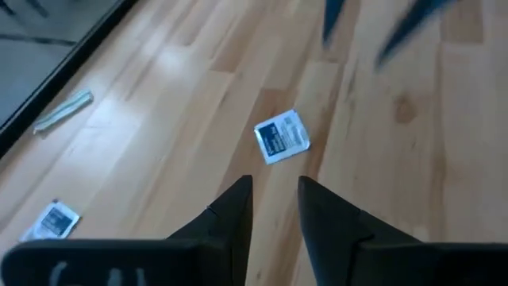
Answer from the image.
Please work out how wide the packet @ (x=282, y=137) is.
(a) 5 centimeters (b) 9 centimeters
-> (a) 5 centimeters
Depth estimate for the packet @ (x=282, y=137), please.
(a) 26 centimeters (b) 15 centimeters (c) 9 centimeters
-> (a) 26 centimeters
